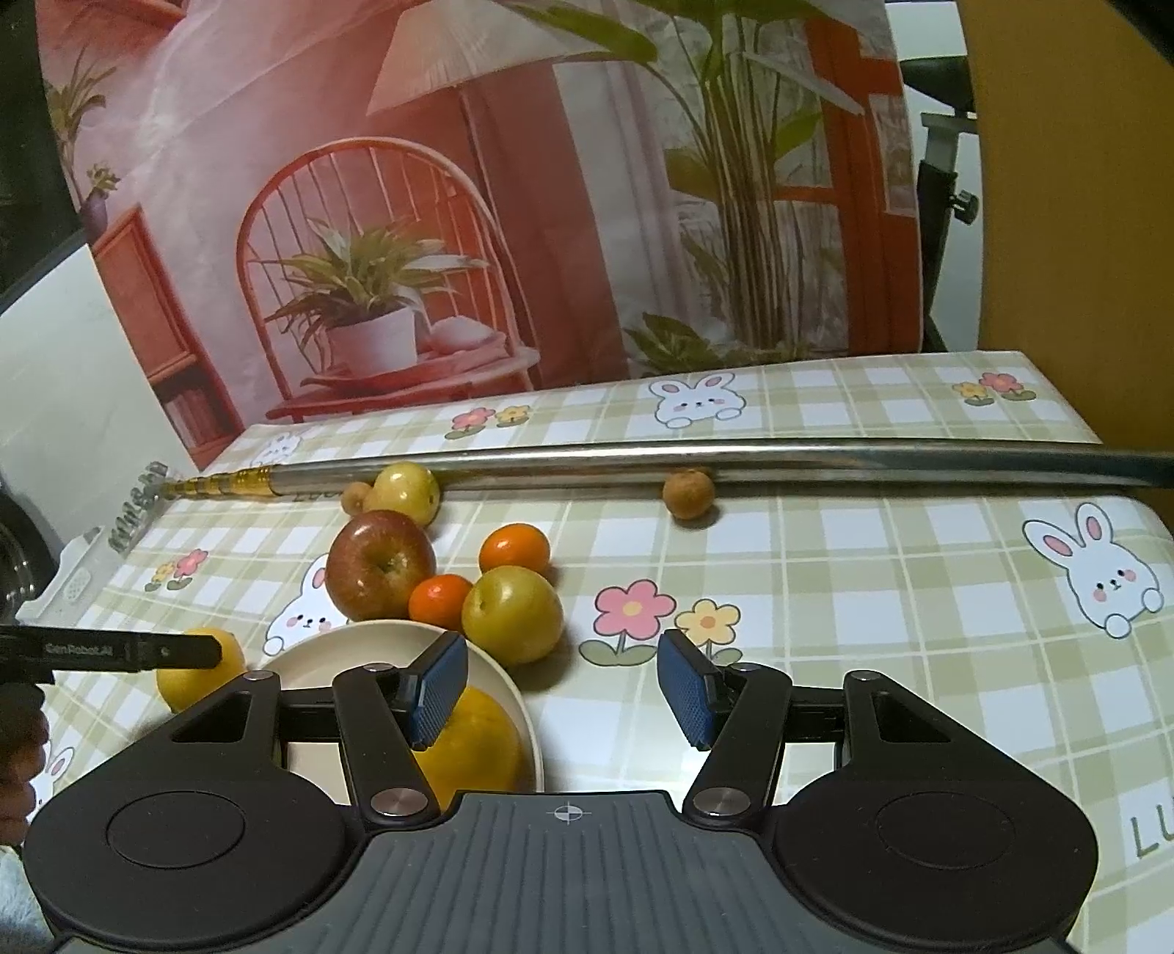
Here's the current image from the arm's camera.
1. Measuring x from the photo's centre, increasing to the left, is the dark apple's horizontal error negative or positive?
positive
2. If you pull the dark apple toward the centre of the photo, on which side of it are you, right or left?
right
3. When a scanner sweeps this picture from top to bottom, does it reach the yellow fruit near 181,687 earlier than the small brown fruit near 687,494?
no
4. Suppose this photo were printed on window glass so it reads correctly from indoors. Seen from outdoors, is the yellow fruit near 181,687 to the left or right of the small brown fruit near 687,494?
right
5. If a laser pointer's dot moved from the yellow fruit near 181,687 to the small brown fruit near 687,494 on a screen displaying this picture, would it travel left or right?
right
